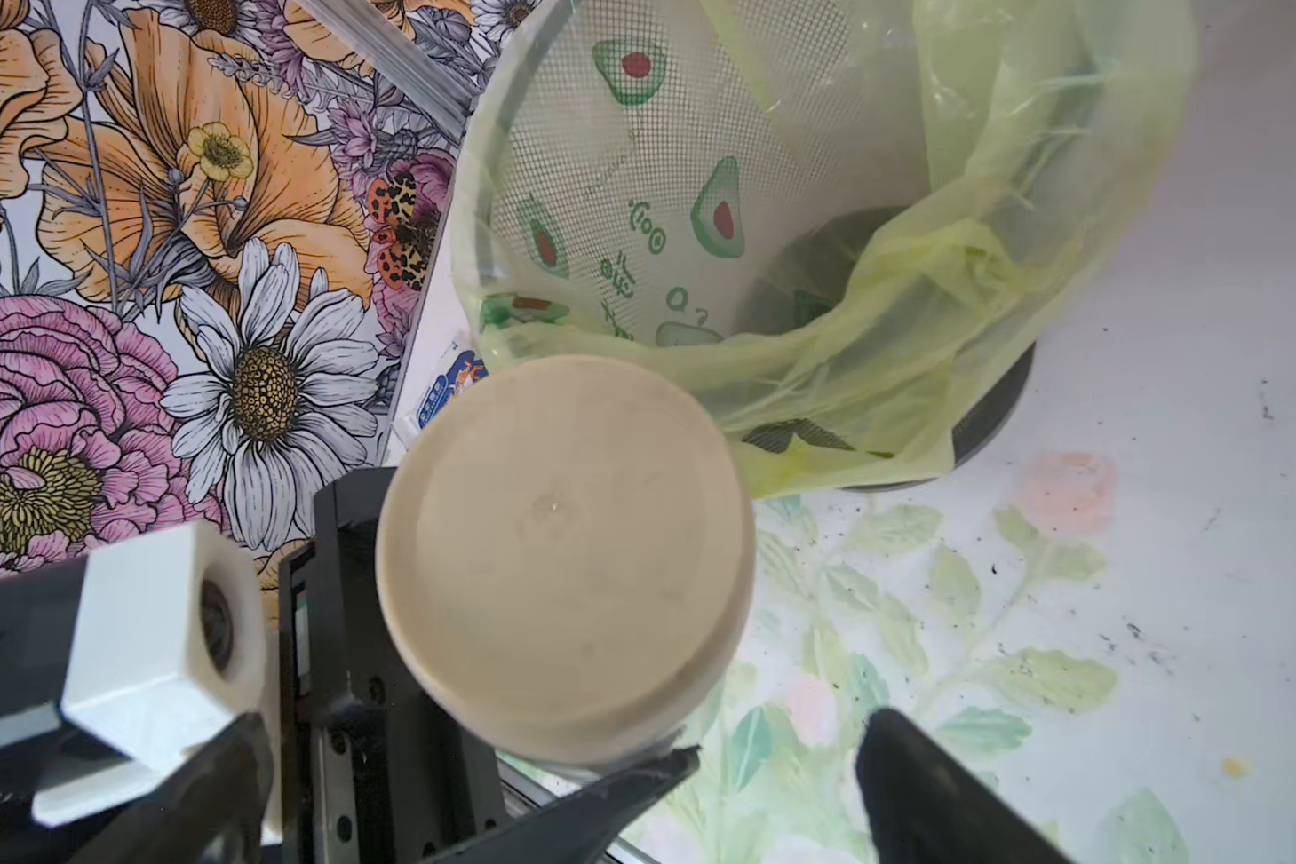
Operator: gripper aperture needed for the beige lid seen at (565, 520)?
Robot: Something like 0.078 metres.
